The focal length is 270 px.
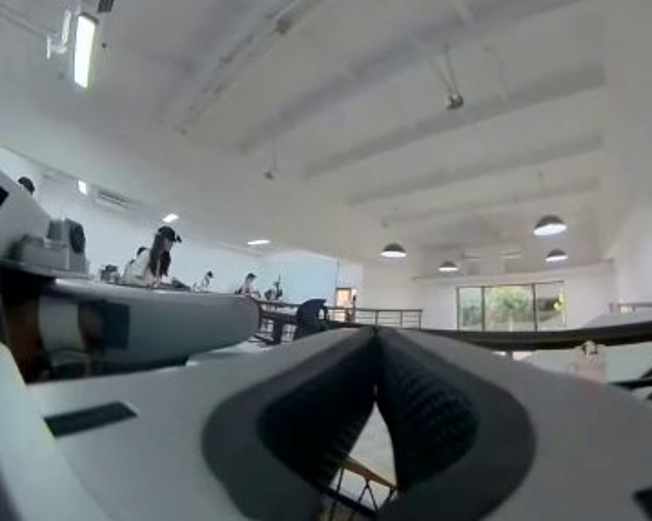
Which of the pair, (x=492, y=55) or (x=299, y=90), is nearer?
(x=492, y=55)

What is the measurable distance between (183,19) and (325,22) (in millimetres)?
1613

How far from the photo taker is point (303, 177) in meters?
6.042

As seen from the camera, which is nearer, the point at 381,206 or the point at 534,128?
the point at 534,128

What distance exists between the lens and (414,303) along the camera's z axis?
765.2 centimetres

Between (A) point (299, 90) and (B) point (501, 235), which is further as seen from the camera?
(B) point (501, 235)

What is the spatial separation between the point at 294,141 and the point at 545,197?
18.315 feet

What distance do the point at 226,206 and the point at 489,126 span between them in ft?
17.429

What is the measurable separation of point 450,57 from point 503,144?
2.238 m

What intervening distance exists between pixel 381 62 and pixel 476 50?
116.9 cm

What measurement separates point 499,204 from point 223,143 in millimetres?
6377

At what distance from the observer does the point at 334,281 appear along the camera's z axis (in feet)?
25.032

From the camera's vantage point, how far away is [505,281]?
6.634m

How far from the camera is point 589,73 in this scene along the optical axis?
1.942 meters

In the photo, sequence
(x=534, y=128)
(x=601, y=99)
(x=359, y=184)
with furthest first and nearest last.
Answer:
(x=359, y=184), (x=534, y=128), (x=601, y=99)

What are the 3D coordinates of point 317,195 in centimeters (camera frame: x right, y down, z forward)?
(-22.5, -156.0, 660.3)

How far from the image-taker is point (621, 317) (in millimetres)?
1555

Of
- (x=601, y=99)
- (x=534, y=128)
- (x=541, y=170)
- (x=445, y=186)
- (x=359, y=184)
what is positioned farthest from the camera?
(x=359, y=184)

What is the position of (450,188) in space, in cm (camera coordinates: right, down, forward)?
(272.2, -151.6, 541.2)

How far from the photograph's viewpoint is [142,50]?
8.649ft

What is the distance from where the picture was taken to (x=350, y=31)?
90.76 inches

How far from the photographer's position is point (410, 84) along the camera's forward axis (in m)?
2.988

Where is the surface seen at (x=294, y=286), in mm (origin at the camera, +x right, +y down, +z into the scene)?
(-864, 721, 7682)
